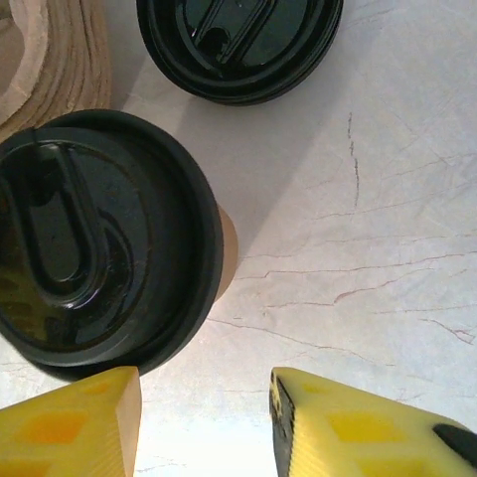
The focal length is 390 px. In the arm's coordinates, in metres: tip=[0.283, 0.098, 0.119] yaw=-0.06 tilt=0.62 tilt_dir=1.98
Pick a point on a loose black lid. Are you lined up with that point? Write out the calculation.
Loose black lid: pixel (238, 40)
Where the gripper would land if it went straight down: (269, 326)
Offset right in the picture ~ -0.007 m
Offset up in the picture ~ 0.134 m
Picture right, in the arm's axes = (cos(yaw), sin(yaw)) = (cos(-0.06), sin(-0.06)) = (0.998, -0.060)
Picture up, in the arm's axes = (-sin(yaw), cos(yaw)) = (0.060, 0.998)
Move = offset right * picture right + offset up * picture up = -0.007 * (0.998, -0.060) + 0.134 * (0.060, 0.998) = (0.001, 0.134) m
Target = tip + move = (0.283, 0.098) + (0.001, 0.134) = (0.284, 0.232) m
Length of the move = sqrt(0.001**2 + 0.134**2) = 0.134 m
Lined up (within 0.02 m)? 0.134 >= 0.02, so no
